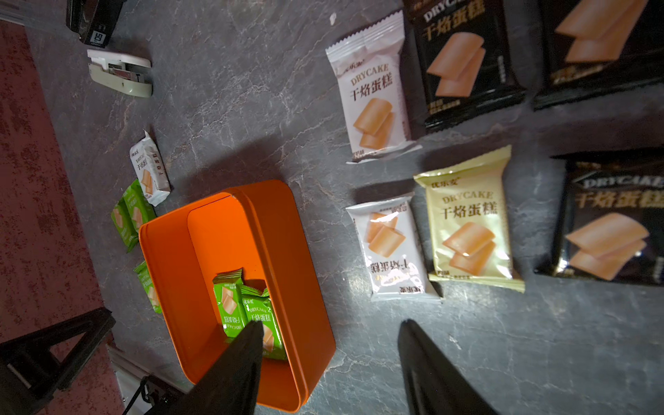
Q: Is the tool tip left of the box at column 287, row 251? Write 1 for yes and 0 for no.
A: 0
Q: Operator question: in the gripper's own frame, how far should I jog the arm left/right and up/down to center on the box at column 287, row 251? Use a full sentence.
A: The alignment correction needed for the box at column 287, row 251 in the gripper frame is 1.4 inches to the left and 1.5 inches down.
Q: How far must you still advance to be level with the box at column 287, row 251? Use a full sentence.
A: The box at column 287, row 251 lies ahead of the gripper tips, along the gripper axis, by 4.0 inches.
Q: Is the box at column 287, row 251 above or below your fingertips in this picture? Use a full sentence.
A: In the picture, the box at column 287, row 251 is above the fingertips.
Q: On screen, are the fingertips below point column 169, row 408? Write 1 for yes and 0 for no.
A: 0.
